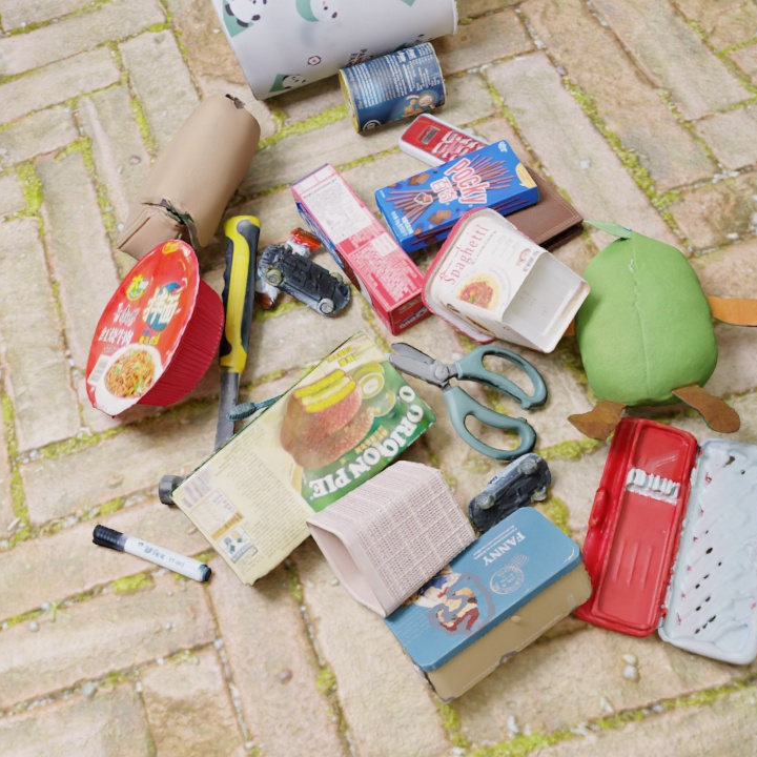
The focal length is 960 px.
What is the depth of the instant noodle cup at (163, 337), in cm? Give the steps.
Edges: (190, 245), (94, 408)
True size ≈ 19.4 cm
Apparent size = √((190 − 94)² + (408 − 245)²) = 189 px
Distance from the camera = focal length × true size ÷ apparent size = 960 × 19.4 ÷ 189 = 98.5 cm
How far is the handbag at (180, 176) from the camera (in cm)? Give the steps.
Edges: (219, 95), (136, 260)
True size ≈ 20.5 cm
Apparent size = √((219 − 136)² + (260 − 95)²) = 185 px
Distance from the camera = focal length × true size ÷ apparent size = 960 × 20.5 ÷ 185 = 106.4 cm
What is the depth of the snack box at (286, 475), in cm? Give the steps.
Edges: (209, 542), (398, 369)
True size ≈ 24.2 cm
Apparent size = √((398 − 209)² + (542 − 369)²) = 256 px
Distance from the camera = focal length × true size ÷ apparent size = 960 × 24.2 ÷ 256 = 90.8 cm
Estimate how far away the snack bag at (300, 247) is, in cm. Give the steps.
Edges: (311, 233), (257, 303)
True size ≈ 9.8 cm
Apparent size = √((311 − 257)² + (303 − 233)²) = 88 px
Distance from the camera = focal length × true size ÷ apparent size = 960 × 9.8 ÷ 88 = 106.9 cm
